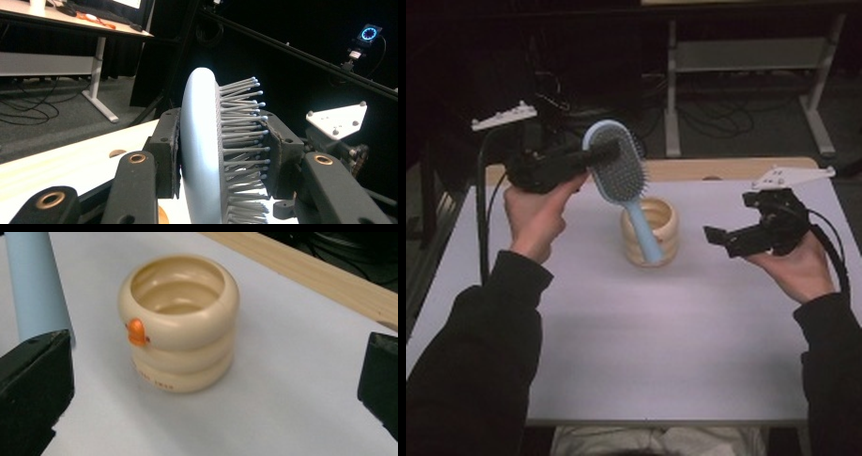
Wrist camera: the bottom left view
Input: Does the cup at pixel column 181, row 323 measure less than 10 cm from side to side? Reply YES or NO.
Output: YES
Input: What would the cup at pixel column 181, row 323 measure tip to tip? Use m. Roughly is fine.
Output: roughly 0.12 m
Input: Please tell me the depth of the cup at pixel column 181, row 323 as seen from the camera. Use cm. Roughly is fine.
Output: roughly 22 cm
